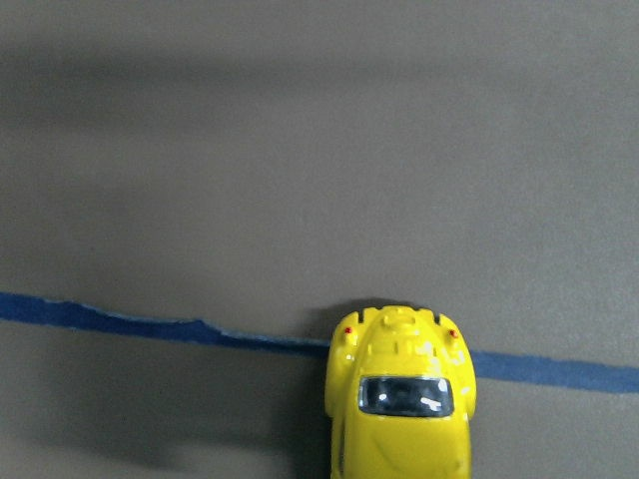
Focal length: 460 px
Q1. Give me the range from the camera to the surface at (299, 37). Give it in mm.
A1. 162 millimetres

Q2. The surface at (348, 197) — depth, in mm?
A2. 162 millimetres

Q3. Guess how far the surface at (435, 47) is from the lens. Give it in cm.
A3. 15.9 centimetres

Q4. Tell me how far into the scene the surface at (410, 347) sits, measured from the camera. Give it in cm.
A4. 13.5 centimetres

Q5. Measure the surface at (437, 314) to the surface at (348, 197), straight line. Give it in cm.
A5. 5.0 centimetres

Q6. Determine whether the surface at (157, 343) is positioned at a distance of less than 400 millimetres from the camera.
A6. Yep

